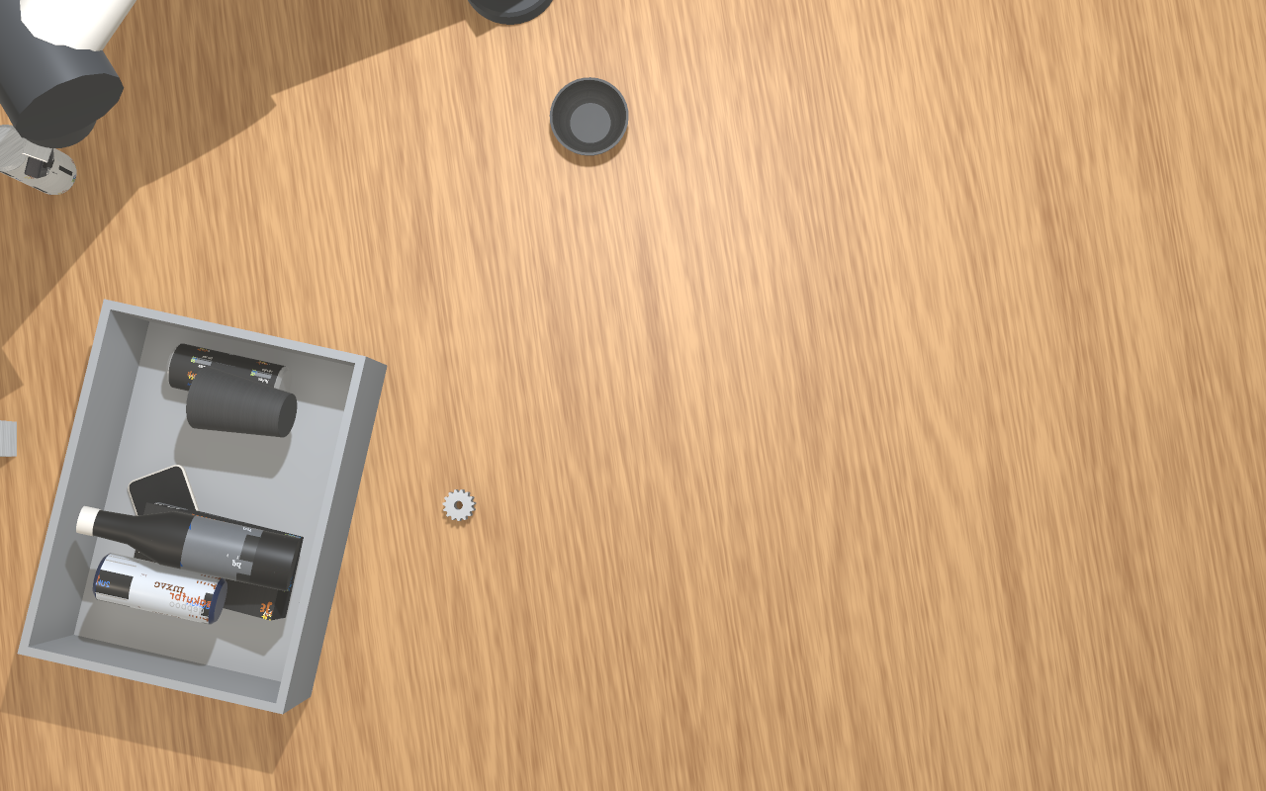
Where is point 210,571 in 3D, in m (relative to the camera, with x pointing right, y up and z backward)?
(-0.460, -0.192, -1.484)

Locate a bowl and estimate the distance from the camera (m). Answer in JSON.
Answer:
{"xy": [588, 116], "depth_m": 1.635}

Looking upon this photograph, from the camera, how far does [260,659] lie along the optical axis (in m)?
1.60

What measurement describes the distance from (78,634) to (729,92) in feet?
3.30

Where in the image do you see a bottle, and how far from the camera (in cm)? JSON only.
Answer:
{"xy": [200, 545], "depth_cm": 147.1}

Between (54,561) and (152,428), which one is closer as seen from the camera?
(54,561)

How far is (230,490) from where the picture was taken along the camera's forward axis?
63.66 inches

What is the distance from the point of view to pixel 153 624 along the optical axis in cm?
160.9

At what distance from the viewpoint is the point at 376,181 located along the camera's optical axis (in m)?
1.64

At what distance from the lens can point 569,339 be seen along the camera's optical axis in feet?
5.33

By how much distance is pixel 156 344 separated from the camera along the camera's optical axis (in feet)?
5.35

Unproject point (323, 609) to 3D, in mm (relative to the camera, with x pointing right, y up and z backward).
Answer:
(-356, -247, -1572)

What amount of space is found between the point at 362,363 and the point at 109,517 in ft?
1.04

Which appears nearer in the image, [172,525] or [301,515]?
[172,525]

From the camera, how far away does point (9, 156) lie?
4.964 feet

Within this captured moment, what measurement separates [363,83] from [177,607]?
2.137ft

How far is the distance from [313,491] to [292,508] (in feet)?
0.10

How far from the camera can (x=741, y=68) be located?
5.379 feet
